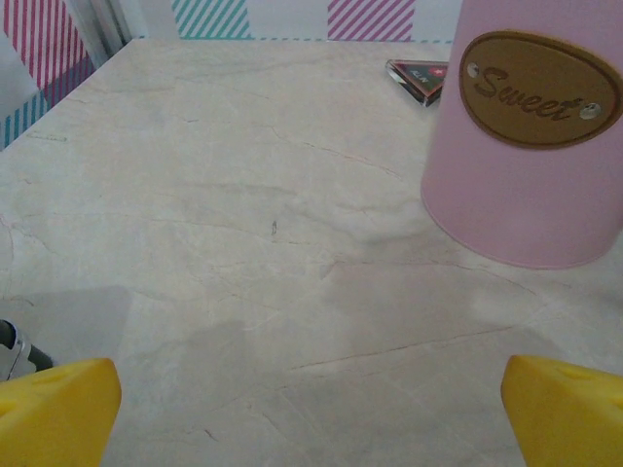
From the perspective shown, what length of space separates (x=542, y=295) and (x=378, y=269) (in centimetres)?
7.6

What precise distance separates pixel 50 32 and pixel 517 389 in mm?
491

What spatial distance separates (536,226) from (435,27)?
305 mm

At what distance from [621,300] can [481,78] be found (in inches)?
4.76

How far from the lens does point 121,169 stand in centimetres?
25.9

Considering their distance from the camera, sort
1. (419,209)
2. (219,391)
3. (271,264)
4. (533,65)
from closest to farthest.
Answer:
(533,65), (219,391), (271,264), (419,209)

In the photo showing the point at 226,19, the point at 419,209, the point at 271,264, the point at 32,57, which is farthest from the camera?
the point at 226,19

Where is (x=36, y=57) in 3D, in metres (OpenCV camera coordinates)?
(-0.265, -0.174, 0.372)

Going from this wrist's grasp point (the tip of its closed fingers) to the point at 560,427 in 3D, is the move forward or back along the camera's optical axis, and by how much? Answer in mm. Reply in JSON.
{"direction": "back", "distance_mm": 19}

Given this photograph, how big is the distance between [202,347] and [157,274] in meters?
0.051

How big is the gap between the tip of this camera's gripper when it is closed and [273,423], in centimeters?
6.5

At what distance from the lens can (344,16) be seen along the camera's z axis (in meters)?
0.396

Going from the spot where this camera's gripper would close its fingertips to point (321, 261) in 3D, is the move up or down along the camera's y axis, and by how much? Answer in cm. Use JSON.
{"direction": "up", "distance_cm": 2.2}

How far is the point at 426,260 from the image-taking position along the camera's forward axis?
0.193 m

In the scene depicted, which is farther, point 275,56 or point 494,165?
point 275,56

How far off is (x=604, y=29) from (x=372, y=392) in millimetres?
143

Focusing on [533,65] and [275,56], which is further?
[275,56]

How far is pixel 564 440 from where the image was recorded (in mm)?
73

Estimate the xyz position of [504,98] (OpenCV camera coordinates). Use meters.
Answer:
(0.074, -0.051, 0.142)

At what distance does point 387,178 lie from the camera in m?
0.238

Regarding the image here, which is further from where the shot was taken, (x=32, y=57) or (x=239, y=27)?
(x=239, y=27)

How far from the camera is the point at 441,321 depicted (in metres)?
0.170

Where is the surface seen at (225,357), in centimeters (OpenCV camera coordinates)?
(-3.5, 5.3, 16.4)

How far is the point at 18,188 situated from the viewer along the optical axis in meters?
0.251

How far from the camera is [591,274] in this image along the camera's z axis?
18.2 cm

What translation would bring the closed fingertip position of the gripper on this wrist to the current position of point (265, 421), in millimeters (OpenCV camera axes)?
(-16, 36, 52)

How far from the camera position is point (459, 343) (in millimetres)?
163
